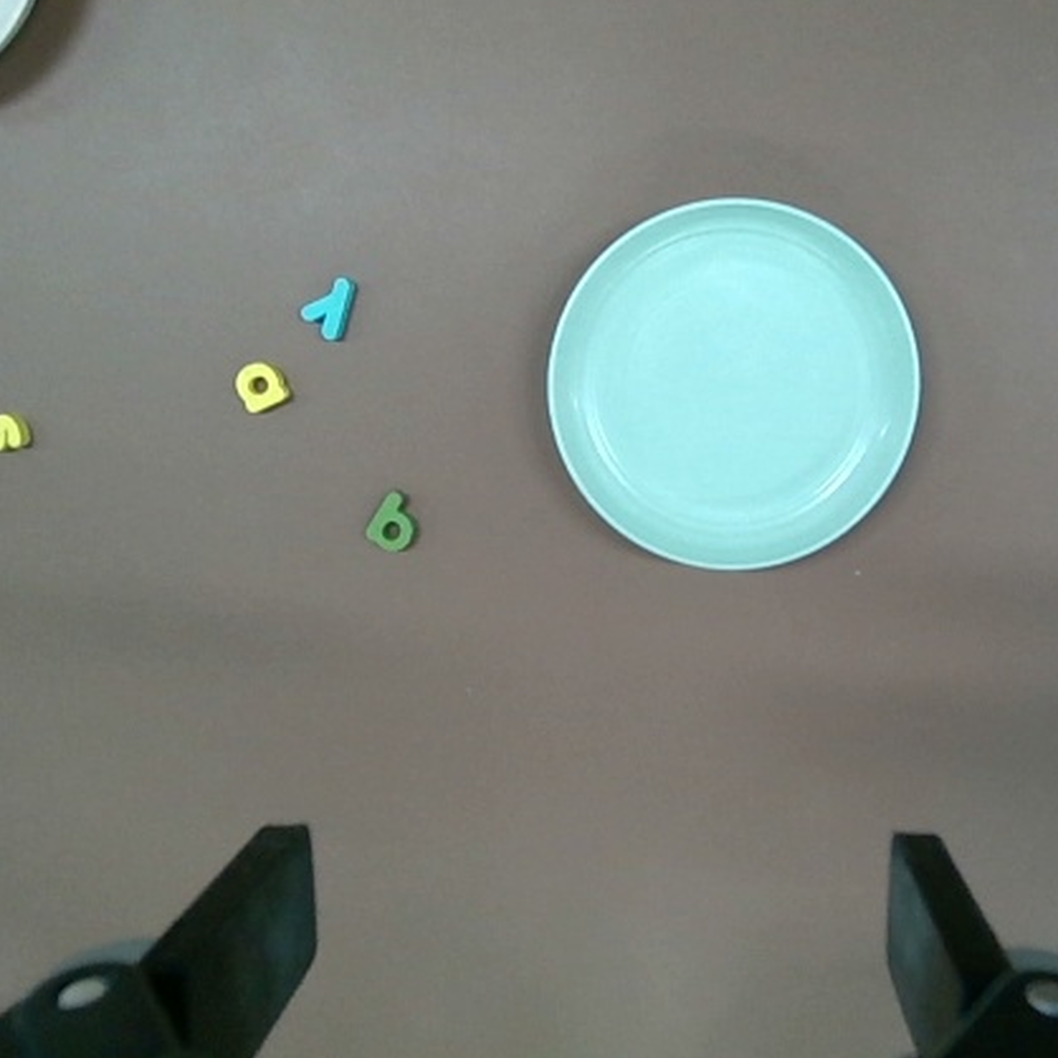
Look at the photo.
The green plate lies at roughly 0.543 metres from the camera.
The true width of the green plate is 0.199 metres.
